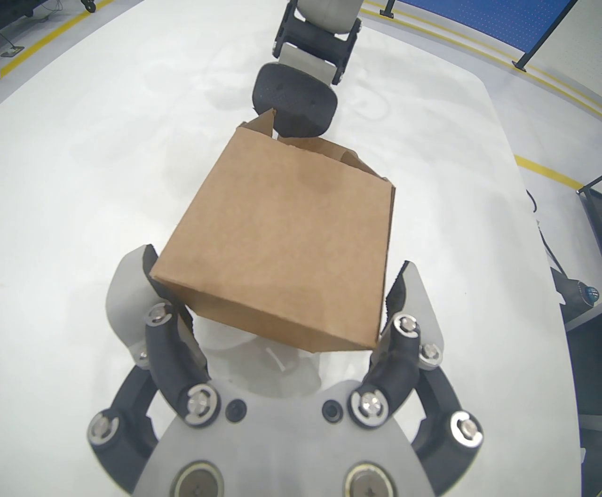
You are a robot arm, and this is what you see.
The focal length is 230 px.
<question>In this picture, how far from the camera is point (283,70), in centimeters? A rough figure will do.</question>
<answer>14 centimeters</answer>
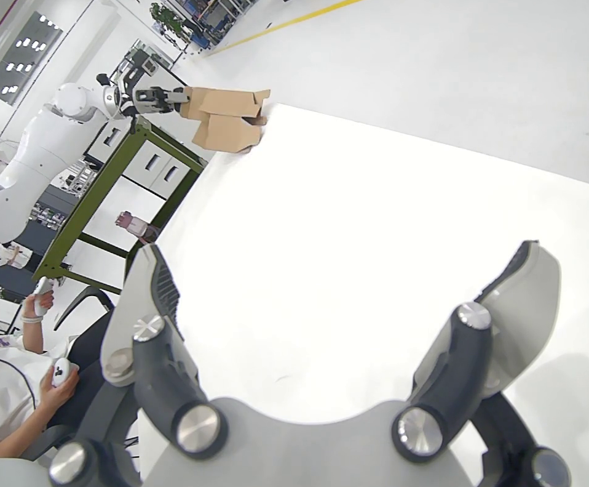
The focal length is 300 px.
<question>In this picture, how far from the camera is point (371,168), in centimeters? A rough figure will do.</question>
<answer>35 centimeters</answer>
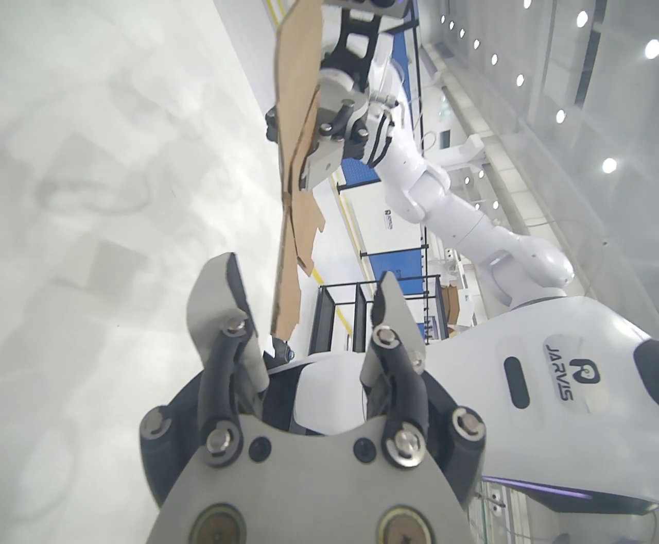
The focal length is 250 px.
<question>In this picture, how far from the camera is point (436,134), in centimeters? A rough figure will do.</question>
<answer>524 centimeters</answer>
